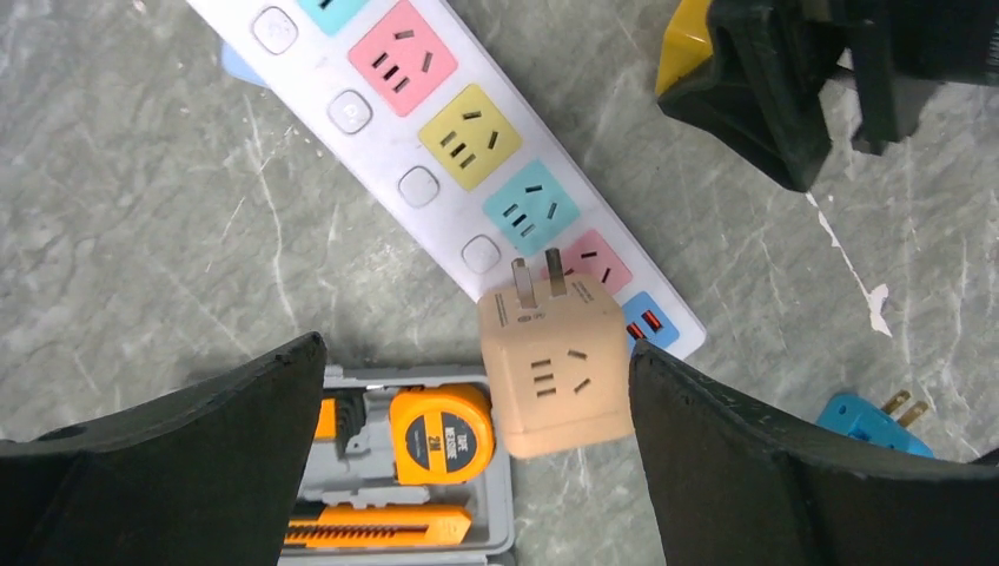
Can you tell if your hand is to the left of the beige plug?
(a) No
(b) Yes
b
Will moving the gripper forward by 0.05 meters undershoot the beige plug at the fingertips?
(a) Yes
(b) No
b
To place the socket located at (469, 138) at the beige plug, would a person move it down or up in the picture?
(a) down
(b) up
a
